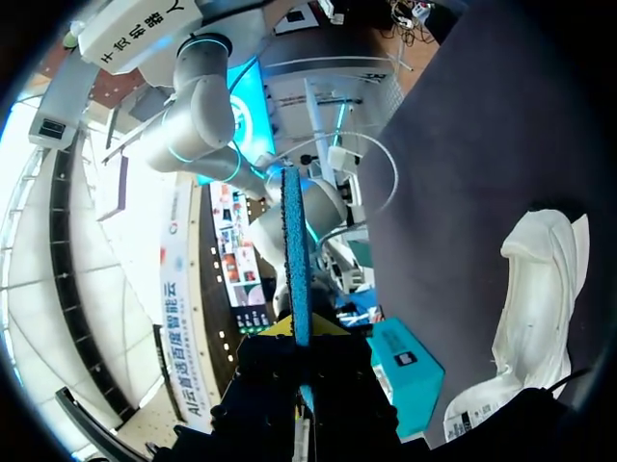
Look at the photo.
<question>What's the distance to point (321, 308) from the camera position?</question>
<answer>0.22 m</answer>
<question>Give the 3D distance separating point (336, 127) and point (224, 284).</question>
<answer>6.61 m</answer>
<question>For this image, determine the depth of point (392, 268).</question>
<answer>0.68 m</answer>
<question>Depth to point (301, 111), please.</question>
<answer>3.35 m</answer>
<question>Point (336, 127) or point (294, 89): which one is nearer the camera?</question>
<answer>point (294, 89)</answer>
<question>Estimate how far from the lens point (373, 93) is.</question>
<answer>1.93 m</answer>
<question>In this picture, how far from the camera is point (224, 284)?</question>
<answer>7.25 m</answer>
